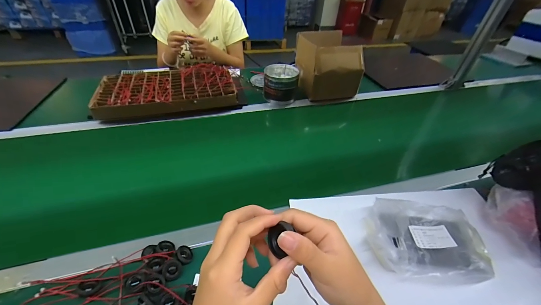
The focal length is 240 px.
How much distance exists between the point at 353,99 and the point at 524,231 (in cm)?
60.9

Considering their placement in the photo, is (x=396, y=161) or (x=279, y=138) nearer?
(x=279, y=138)

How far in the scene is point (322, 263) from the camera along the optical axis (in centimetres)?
19.0

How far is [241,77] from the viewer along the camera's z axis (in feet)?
3.257

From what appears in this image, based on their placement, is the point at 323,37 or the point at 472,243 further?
the point at 323,37

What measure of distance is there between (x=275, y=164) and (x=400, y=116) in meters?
0.729

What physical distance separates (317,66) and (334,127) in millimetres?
319

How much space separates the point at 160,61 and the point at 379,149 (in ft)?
4.197

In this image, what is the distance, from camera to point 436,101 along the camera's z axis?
107.4 centimetres

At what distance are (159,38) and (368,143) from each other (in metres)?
1.252

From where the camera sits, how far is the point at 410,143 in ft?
4.321

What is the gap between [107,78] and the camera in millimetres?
849

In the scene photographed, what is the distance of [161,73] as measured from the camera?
0.898 meters

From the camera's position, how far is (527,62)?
3.907ft

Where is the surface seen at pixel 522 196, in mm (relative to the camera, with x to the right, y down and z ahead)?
(497, 87, 464)

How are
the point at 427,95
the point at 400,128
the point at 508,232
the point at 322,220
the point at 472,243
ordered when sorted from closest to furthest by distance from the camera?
the point at 322,220
the point at 472,243
the point at 508,232
the point at 427,95
the point at 400,128

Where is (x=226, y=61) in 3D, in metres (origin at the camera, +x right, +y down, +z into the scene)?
(-0.205, -0.425, 1.100)

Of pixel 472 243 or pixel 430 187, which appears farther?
pixel 430 187

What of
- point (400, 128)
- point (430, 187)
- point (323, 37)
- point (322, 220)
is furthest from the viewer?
point (400, 128)

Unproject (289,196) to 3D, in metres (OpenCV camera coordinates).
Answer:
(0.092, 0.212, 1.142)

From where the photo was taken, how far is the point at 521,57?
119.5 centimetres

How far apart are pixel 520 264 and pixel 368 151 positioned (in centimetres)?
103.9

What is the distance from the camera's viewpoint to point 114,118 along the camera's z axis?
28.48 inches
